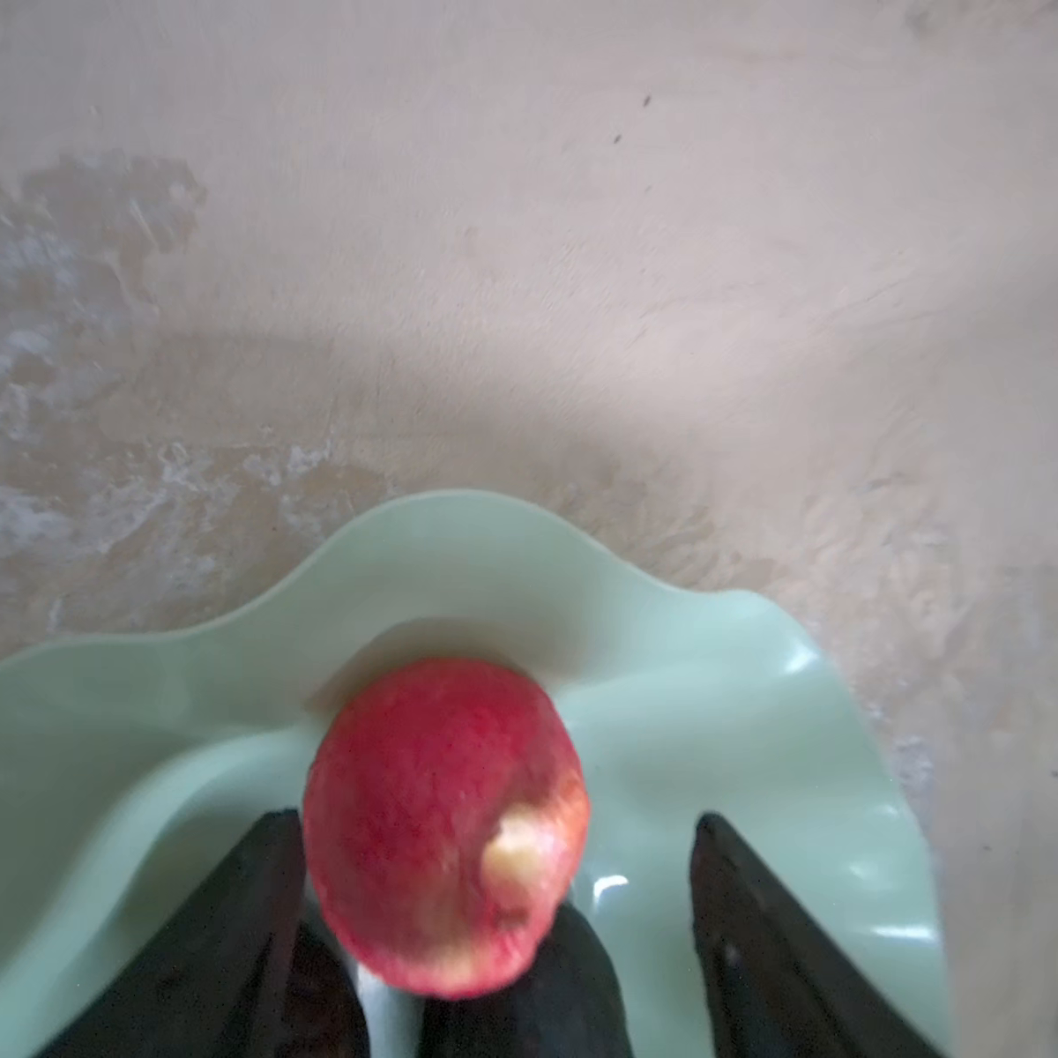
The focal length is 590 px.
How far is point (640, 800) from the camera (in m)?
0.163
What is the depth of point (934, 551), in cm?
21.6
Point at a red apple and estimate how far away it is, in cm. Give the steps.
Pixel: (445, 806)
Endpoints: (308, 780), (575, 869)
Size in the image = sqrt((575 - 308)^2 + (869 - 780)^2) = 281 px
Actual size ≈ 5.2 cm
Depth = focal length * actual size / size in the image = 590 * 5.2 / 281 = 10.9 cm
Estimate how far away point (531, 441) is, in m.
0.173
